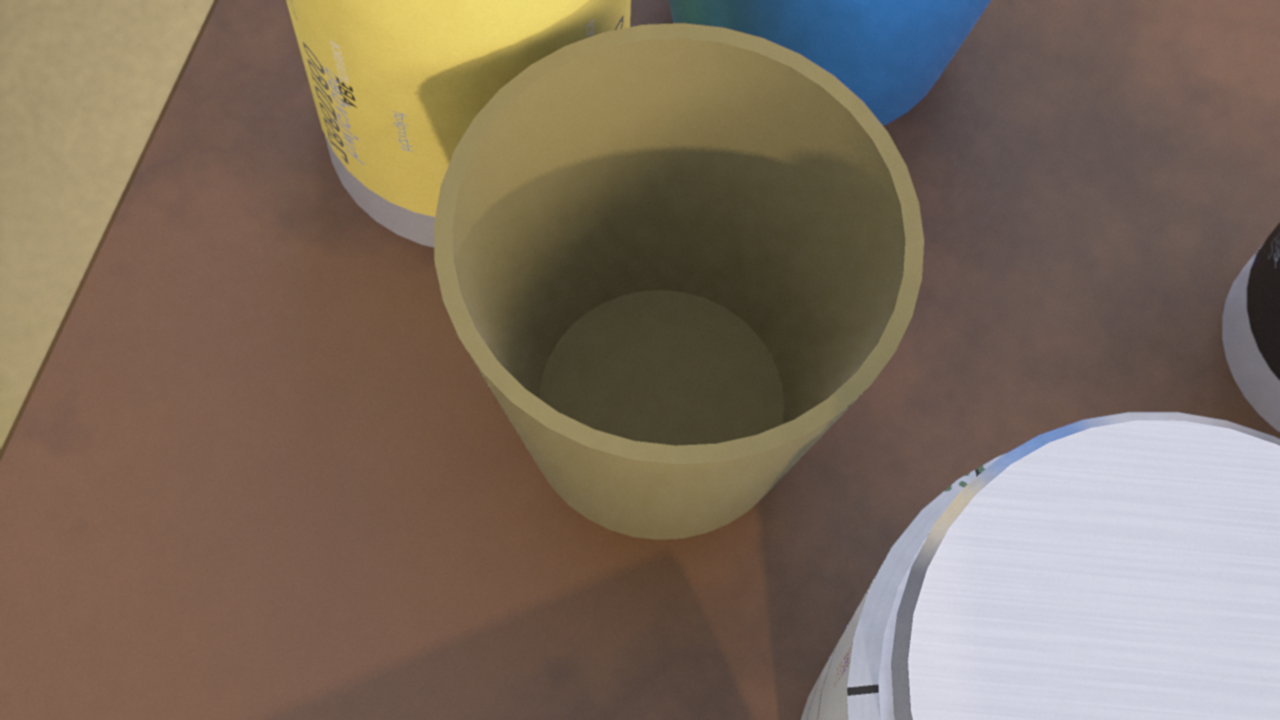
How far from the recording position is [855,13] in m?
0.32

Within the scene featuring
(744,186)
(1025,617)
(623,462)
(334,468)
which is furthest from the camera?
(334,468)

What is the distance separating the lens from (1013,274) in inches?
14.67

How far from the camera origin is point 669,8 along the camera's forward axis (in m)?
0.40

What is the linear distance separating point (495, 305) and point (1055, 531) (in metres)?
0.12

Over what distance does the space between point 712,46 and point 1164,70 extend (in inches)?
5.56

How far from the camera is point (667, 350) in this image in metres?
0.36

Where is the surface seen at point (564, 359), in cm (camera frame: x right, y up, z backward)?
(-1.5, 0.0, -35.8)

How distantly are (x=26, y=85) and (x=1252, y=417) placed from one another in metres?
1.19

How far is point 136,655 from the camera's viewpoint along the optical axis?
33.7 cm

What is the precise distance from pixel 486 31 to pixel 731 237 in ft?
0.24

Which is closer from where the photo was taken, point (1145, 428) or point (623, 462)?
point (1145, 428)

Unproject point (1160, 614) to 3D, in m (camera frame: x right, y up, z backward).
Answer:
(0.071, -0.035, -0.238)

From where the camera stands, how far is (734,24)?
344 millimetres

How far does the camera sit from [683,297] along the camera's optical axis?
36.4 cm

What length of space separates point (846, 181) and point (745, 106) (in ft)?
0.07

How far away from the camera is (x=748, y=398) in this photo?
0.36 metres

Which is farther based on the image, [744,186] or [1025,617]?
[744,186]

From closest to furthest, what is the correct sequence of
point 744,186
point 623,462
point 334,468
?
point 623,462, point 744,186, point 334,468

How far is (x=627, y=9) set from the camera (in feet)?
1.09

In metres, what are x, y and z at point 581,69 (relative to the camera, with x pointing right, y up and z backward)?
(-0.010, 0.050, -0.299)

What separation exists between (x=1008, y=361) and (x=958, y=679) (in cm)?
14.2
